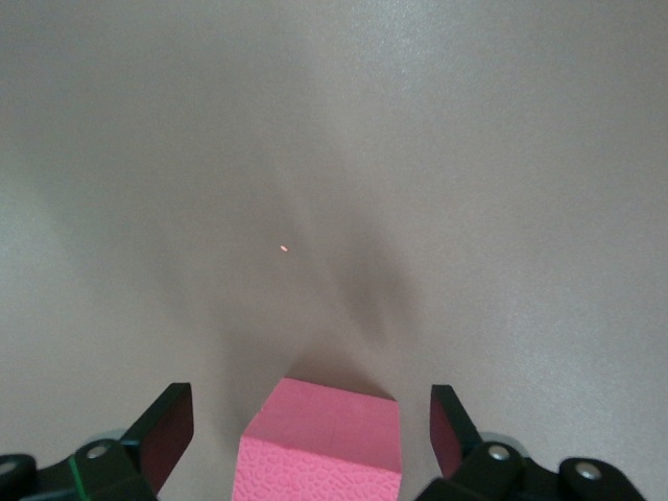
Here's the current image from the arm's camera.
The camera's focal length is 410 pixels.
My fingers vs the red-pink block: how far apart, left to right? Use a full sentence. The lateral offset of the red-pink block from the gripper fingertips is 0.4 cm to the right.
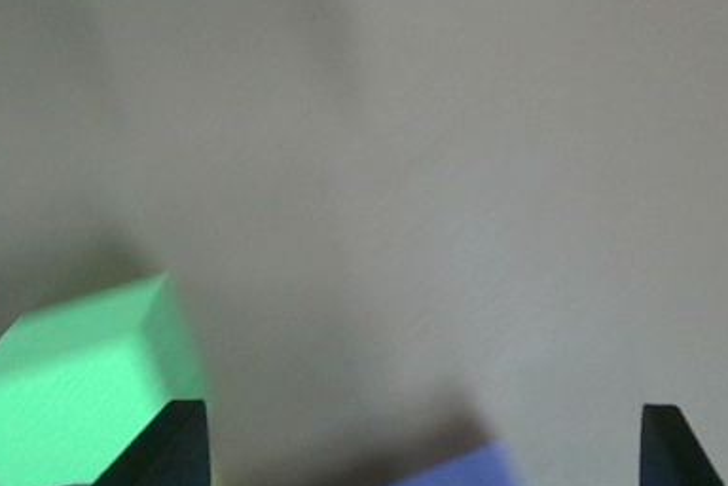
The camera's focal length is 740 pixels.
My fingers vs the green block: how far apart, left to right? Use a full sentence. The lateral offset of the green block from the gripper fingertips is 11.6 cm to the left.
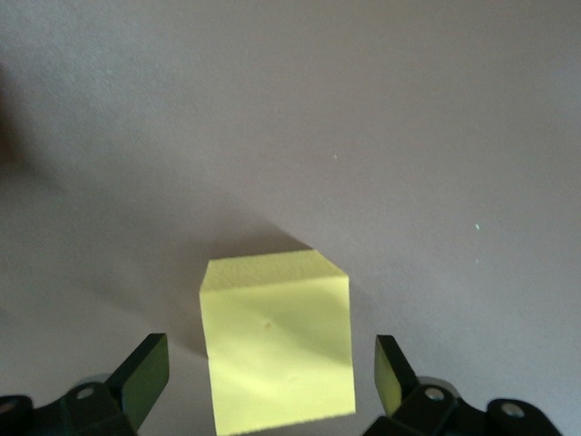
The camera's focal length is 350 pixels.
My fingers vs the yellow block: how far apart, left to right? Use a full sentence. The lateral offset of the yellow block from the gripper fingertips is 0.4 cm to the right.
